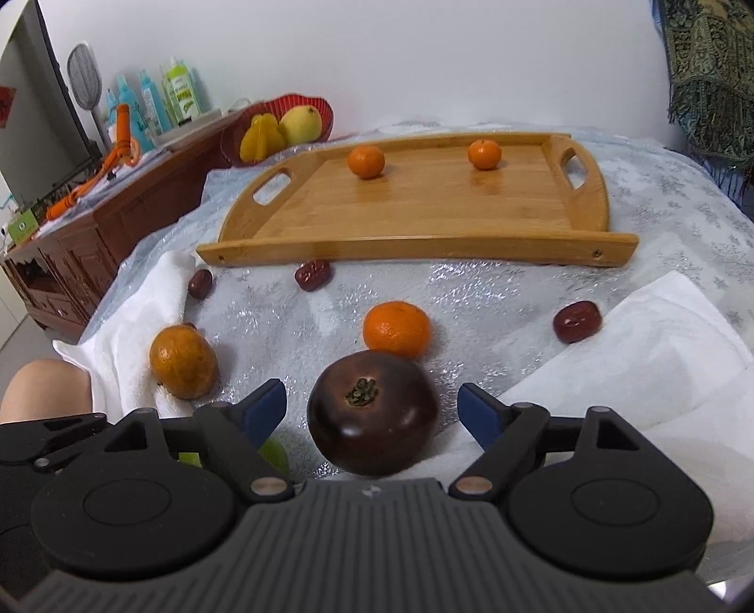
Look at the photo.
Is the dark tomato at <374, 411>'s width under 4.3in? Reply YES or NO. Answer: YES.
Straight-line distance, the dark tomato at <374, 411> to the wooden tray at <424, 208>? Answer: 22.3cm.
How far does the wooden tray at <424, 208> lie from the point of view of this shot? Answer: 30.8cm.
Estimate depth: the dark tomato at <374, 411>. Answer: 13.1cm.
